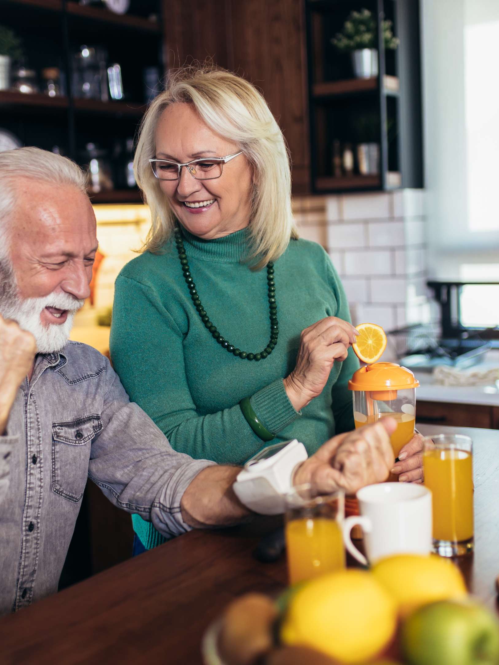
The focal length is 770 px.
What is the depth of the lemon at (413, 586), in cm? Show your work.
Edges: (371, 569), (466, 595)
Physical size: about 9.0 cm
Size in the image = sqrt((466 - 371)^2 + (595 - 569)^2) = 98 px
Depth = focal length * physical size / size in the image = 770 * 9.0 / 98 = 70.7 cm
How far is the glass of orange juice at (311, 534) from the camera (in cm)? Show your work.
Edges: (308, 483), (309, 579)
Physical size: about 11.2 cm
Size in the image = sqrt((309 - 308)^2 + (579 - 483)^2) = 96 px
Depth = focal length * physical size / size in the image = 770 * 11.2 / 96 = 89.8 cm
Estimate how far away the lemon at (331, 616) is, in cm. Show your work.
Edges: (284, 617), (397, 617)
Physical size: about 9.3 cm
Size in the image = 397 - 284 = 113 px
Depth = focal length * physical size / size in the image = 770 * 9.3 / 113 = 63.4 cm
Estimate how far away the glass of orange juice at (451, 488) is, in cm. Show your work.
Edges: (445, 434), (452, 556)
Physical size: about 17.0 cm
Size in the image = sqrt((452 - 445)^2 + (556 - 434)^2) = 122 px
Depth = focal length * physical size / size in the image = 770 * 17.0 / 122 = 107.3 cm
